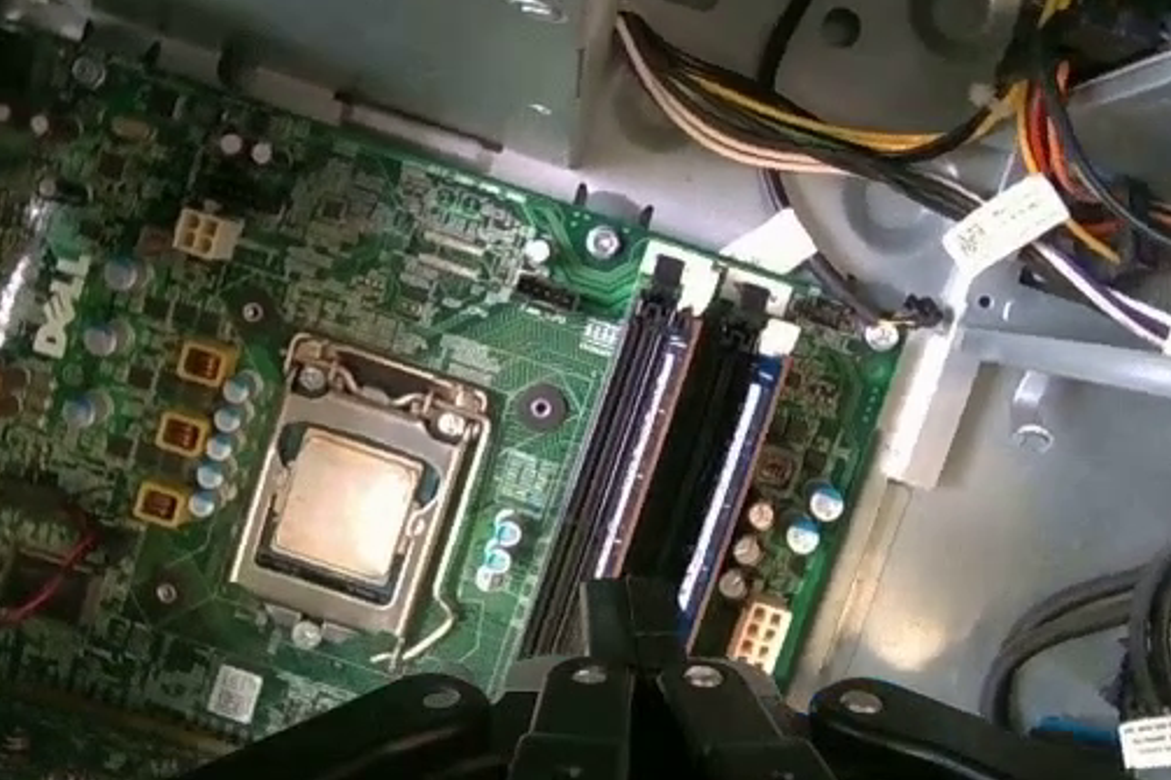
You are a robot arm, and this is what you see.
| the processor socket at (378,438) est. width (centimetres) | 4.8 |
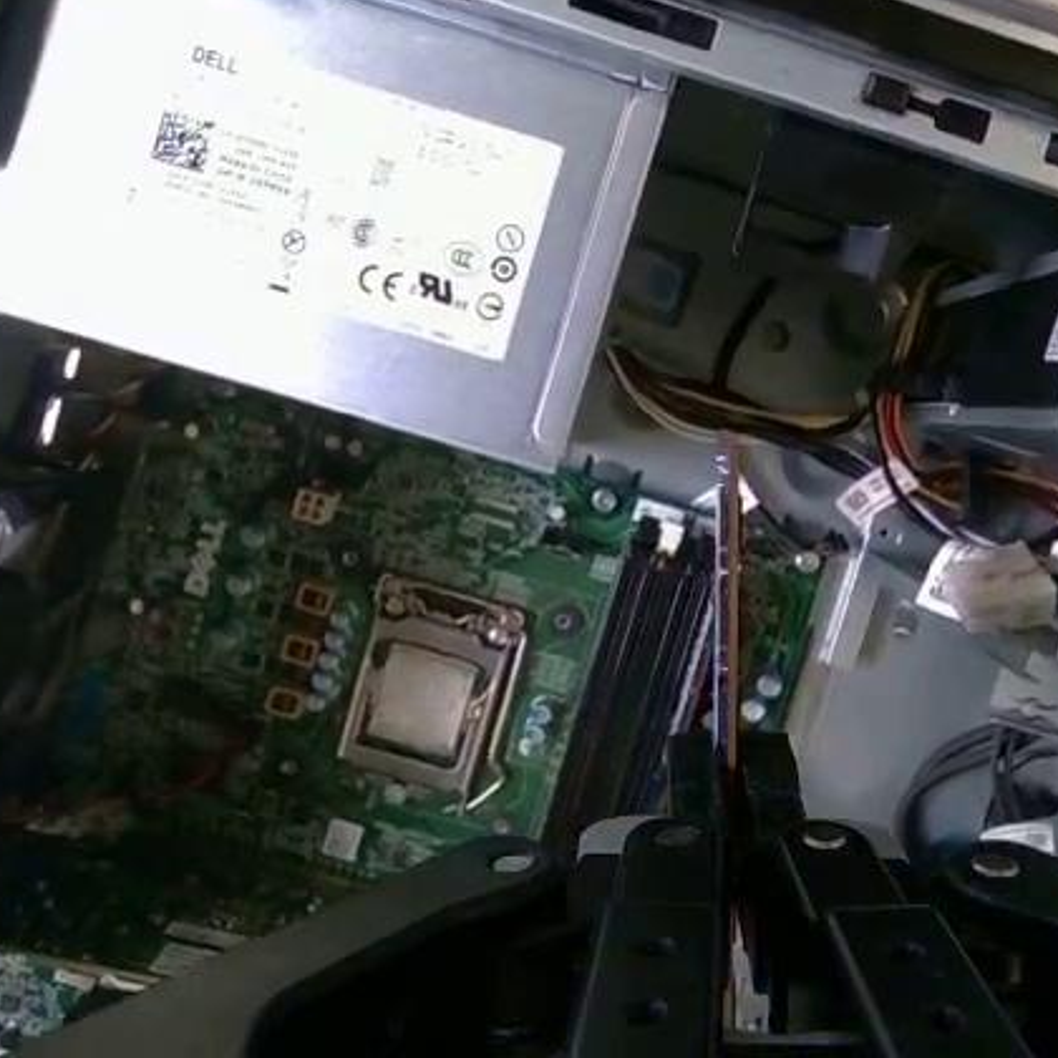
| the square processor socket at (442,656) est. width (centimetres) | 4.9 |
